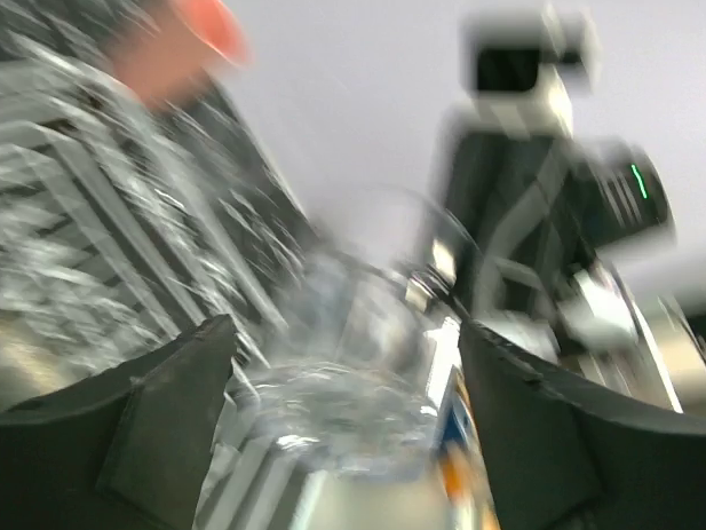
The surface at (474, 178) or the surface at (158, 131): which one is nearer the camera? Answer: From the camera's viewpoint, the closer of the surface at (474, 178) and the surface at (158, 131) is the surface at (474, 178).
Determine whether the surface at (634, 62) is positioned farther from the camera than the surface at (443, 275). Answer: yes
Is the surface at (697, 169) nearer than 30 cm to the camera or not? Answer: no
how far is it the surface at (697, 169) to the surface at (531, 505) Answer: The surface at (697, 169) and the surface at (531, 505) sit about 73.6 cm from each other.
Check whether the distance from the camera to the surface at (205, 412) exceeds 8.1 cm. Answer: yes
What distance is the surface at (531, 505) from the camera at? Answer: The surface at (531, 505) is at a depth of 9.1 cm.
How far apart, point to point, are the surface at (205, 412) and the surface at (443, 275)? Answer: The surface at (443, 275) lies at a distance from the surface at (205, 412) of about 10.7 cm.
